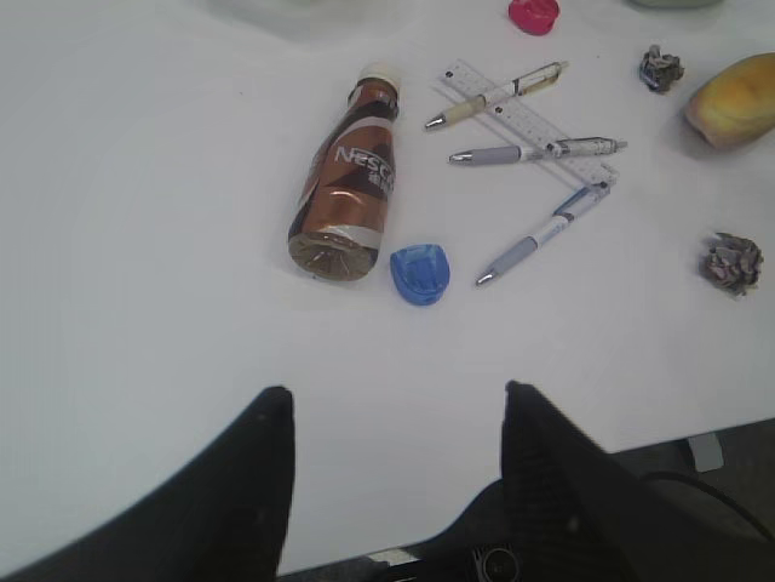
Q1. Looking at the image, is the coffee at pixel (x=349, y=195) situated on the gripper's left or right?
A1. Left.

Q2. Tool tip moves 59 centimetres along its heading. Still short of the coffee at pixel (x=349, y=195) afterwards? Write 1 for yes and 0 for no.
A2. 0

